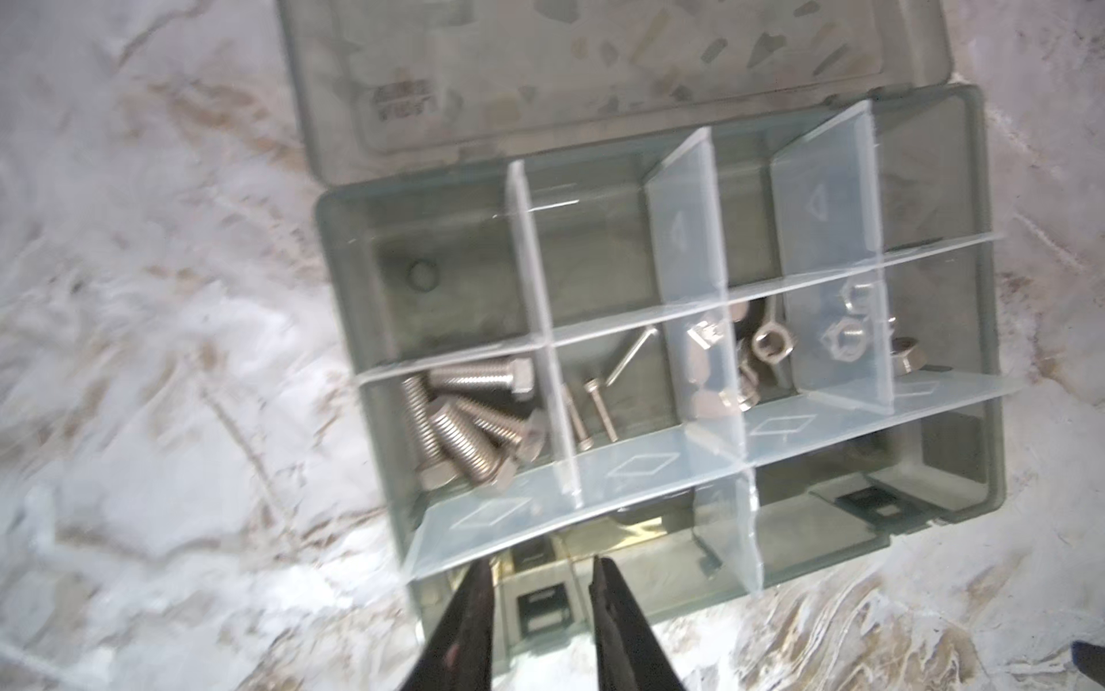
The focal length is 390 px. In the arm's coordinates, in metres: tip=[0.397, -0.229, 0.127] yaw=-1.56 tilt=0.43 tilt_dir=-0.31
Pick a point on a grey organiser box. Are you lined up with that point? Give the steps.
Grey organiser box: pixel (980, 300)
Where the gripper would land: (513, 460)
Offset right in the picture ≈ 0.228 m
Offset up in the picture ≈ 0.073 m
Picture right, in the arm's axes = (cos(yaw), sin(yaw)) = (cos(-1.56), sin(-1.56)) = (0.011, -1.000)
Picture up, in the arm's axes = (-sin(yaw), cos(yaw)) = (1.000, 0.011)
Move = offset right · picture right + offset up · picture up = 0.228 · (0.011, -1.000) + 0.073 · (1.000, 0.011) = (0.076, -0.227) m
Goal = tip + move = (0.397, -0.229) + (0.076, -0.227) = (0.473, -0.456) m
Distance to move = √(0.076² + (-0.227)²) = 0.239 m
Lined up (within 0.02 m)? 0.239 ≥ 0.02, so no
